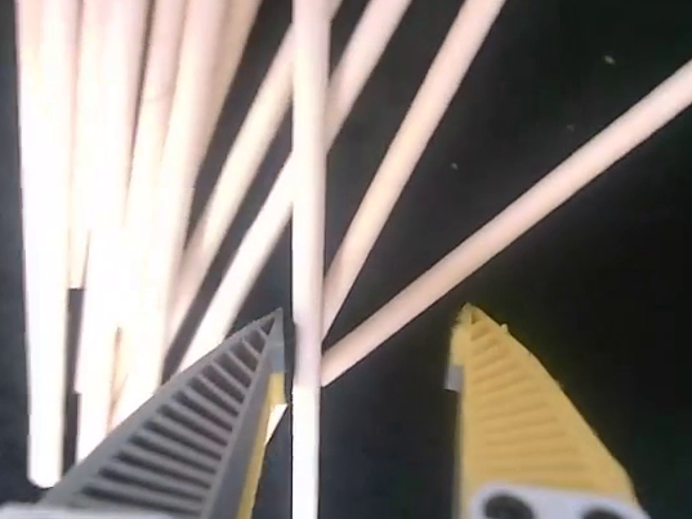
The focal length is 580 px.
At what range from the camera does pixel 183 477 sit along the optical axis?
3.34 inches

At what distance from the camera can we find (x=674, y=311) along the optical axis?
0.124 m

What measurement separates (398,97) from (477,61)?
1.5 cm

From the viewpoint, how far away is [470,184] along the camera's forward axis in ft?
0.376

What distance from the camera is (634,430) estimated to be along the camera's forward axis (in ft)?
0.454

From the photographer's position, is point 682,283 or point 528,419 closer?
point 528,419

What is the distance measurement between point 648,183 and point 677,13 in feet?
0.101

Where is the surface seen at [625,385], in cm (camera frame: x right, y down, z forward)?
(6.3, 2.8, 13.3)

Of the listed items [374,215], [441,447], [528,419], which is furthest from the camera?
[441,447]

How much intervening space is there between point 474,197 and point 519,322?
0.102 ft

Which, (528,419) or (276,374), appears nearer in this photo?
(528,419)

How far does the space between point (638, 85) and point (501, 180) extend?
1.15 inches

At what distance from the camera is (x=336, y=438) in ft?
0.464

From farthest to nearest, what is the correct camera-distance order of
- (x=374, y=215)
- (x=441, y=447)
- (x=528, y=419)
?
(x=441, y=447), (x=374, y=215), (x=528, y=419)

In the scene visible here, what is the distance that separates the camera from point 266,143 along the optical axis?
0.368 feet

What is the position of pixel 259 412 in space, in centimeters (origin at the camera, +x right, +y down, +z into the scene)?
(-1.5, 2.7, 10.6)

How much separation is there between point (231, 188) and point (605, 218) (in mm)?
74

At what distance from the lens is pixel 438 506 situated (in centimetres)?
14.8

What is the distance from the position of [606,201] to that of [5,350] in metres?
0.134

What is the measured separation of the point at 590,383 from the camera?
0.133 m

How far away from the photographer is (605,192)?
0.114 m

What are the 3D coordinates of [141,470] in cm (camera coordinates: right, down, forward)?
(-2.9, 3.0, 8.5)

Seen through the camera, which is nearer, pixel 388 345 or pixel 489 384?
pixel 489 384
